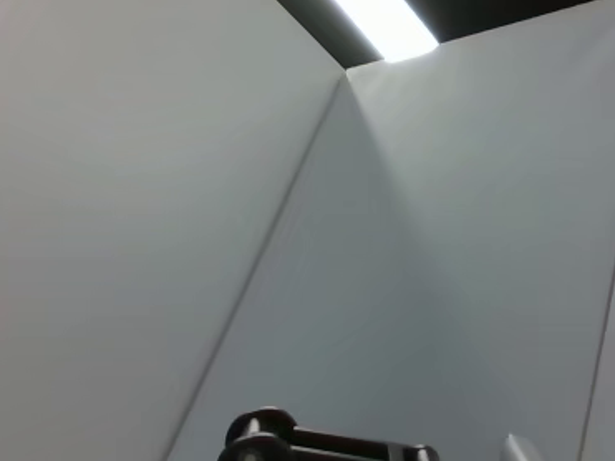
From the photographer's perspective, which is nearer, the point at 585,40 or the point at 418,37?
the point at 585,40

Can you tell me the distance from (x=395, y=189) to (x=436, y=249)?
0.116 m

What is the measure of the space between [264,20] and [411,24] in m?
2.142

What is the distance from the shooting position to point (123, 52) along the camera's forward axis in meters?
0.975

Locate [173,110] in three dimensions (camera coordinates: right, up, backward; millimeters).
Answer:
(-134, 121, -1005)

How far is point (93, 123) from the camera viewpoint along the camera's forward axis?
3.085 feet

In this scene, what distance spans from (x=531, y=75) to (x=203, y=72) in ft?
1.099

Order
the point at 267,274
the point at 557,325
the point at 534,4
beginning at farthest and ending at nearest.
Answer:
the point at 534,4 > the point at 267,274 > the point at 557,325

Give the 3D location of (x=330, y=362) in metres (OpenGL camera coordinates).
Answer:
(0.020, -0.114, -0.878)

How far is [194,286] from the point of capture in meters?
0.986

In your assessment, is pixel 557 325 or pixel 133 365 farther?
pixel 133 365

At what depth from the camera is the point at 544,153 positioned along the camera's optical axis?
88.5 centimetres

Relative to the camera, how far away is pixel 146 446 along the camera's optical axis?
91.4cm

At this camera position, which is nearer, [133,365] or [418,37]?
[133,365]

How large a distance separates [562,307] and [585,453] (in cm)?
12.7

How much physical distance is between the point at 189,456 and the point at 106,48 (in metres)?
0.388

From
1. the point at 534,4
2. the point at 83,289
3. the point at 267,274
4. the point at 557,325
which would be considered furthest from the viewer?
the point at 534,4

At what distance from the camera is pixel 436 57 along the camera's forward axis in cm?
110.7

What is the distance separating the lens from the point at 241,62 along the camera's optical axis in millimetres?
1077

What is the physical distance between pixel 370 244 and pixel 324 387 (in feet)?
0.515

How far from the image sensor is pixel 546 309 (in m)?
0.766

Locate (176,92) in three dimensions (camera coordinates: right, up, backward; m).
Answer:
(-0.132, 0.140, -1.011)

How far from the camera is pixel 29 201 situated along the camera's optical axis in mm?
884
